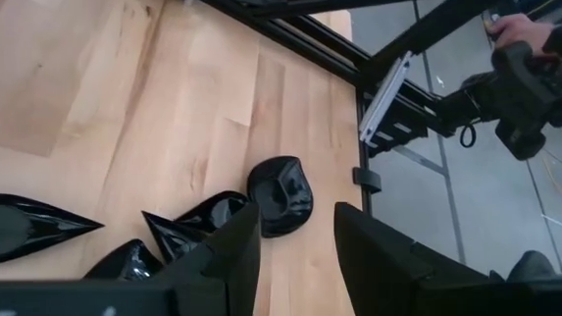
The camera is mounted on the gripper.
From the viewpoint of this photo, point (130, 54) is 13.3 inches away.
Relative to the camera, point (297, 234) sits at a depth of 15.1 inches.
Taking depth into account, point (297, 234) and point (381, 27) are 95.6 inches apart.
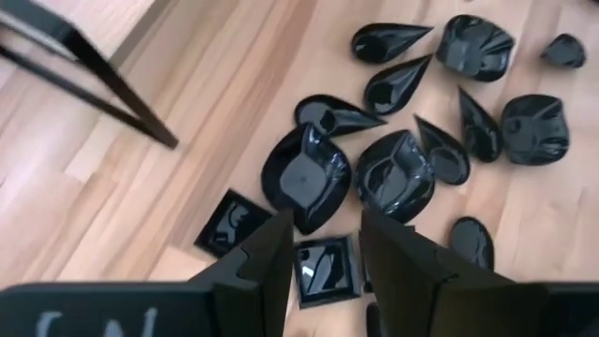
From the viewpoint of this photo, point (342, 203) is 12.7 inches away.
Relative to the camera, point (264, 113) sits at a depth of 12.9 inches.
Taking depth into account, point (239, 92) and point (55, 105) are 7.0 inches apart.
